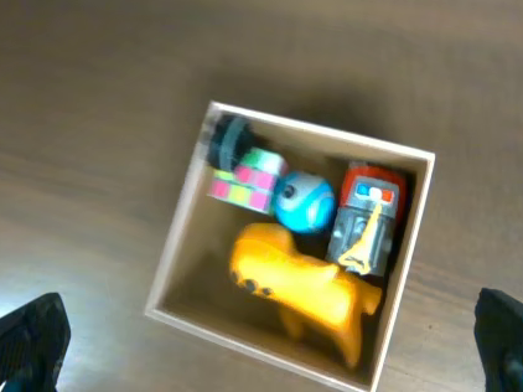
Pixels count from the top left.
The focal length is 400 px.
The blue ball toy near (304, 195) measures 55 mm across.
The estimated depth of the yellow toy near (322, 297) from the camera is 331 mm.
